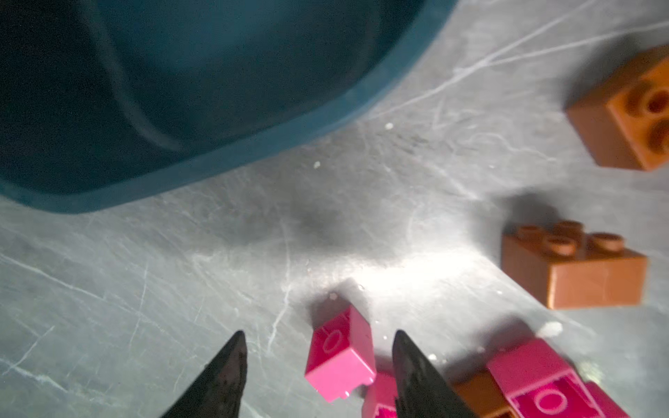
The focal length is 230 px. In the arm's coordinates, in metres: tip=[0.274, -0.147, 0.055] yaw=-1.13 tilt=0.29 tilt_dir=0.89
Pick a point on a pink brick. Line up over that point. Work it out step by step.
Pink brick: at (340, 357)
Where the gripper would land: (334, 284)
Gap right in the image ≈ 0.006 m
Gap up in the image ≈ -0.018 m
Image right, in the arm's axes = (cos(yaw), sin(yaw)) = (cos(-1.13), sin(-1.13)) = (0.427, -0.904)
Image up, in the arm's axes = (-sin(yaw), cos(yaw)) = (0.904, 0.427)
Move = gap right · image right + gap up · image up = 0.006 · (0.427, -0.904) + (-0.018) · (0.904, 0.427) = (-0.014, -0.013) m
Target = tip + move = (0.274, -0.147) + (-0.014, -0.013) = (0.260, -0.160) m
Distance to move = √((-0.014)² + (-0.013)²) = 0.019 m
Already lined up (within 0.02 m)? 0.019 < 0.02, so yes
